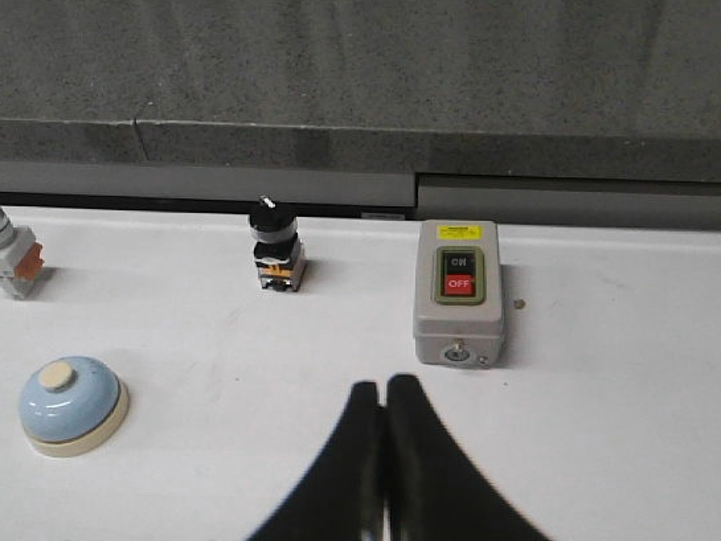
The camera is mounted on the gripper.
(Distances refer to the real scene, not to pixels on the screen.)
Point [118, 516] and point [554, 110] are 41 cm apart.
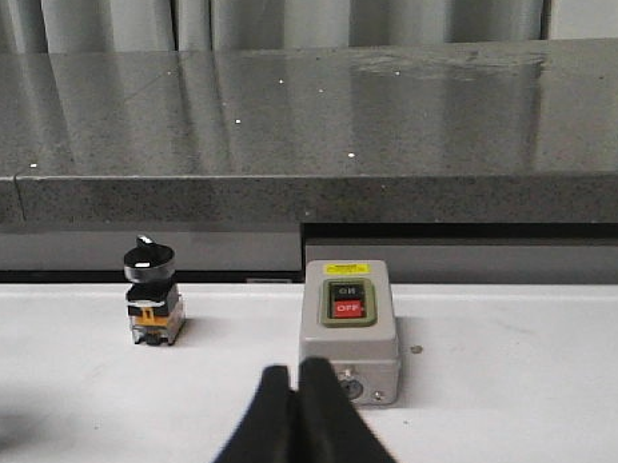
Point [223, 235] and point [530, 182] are 24 cm apart.
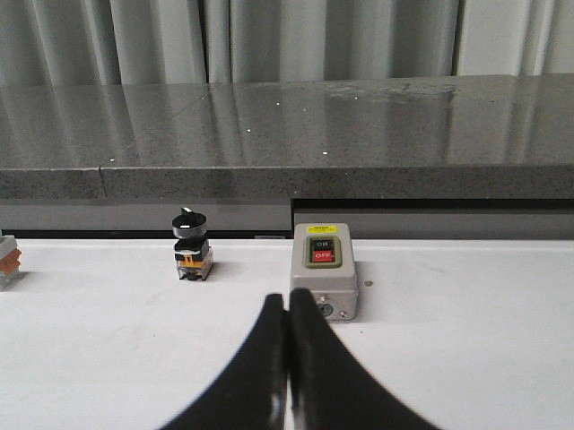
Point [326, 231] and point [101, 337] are 23 cm apart.
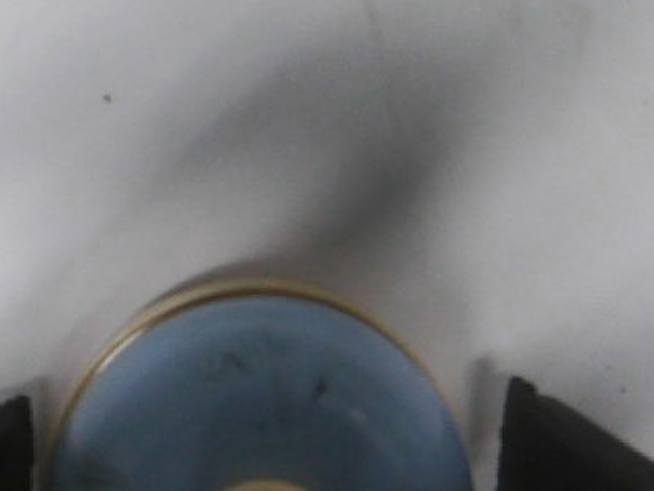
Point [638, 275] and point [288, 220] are 6 cm apart.
